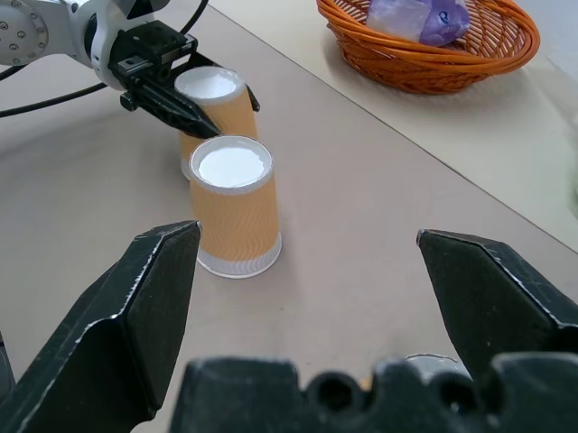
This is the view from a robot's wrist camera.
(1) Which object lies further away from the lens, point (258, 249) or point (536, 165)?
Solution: point (536, 165)
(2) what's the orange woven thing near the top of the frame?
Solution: It's a wicker basket.
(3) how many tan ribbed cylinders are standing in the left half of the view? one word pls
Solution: Two
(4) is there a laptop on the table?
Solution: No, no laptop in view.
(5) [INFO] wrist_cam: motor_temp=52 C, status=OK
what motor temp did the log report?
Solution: 52 C
